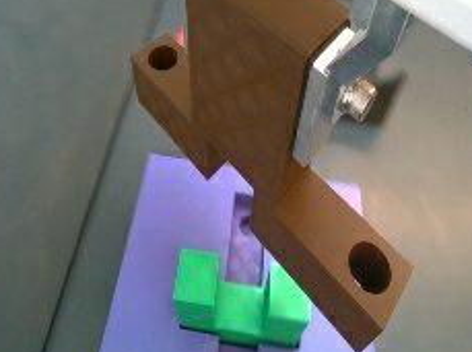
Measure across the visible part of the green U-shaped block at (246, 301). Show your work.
Physical size ≈ 9.8 cm
Edge pixels: (175, 289), (309, 313)
Size in pixels = √((309 - 175)² + (313 - 289)²) = 136 px
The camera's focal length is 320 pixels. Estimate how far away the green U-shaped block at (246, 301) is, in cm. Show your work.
Depth = focal length × physical size / size in pixels = 320 × 9.8 / 136 = 23.1 cm
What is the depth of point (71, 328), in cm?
32.5
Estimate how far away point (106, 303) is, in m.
0.337
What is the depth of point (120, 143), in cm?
43.1
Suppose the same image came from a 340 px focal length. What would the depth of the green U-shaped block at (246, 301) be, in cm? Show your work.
Depth = focal length × physical size / size in pixels = 340 × 9.8 / 136 = 24.5 cm
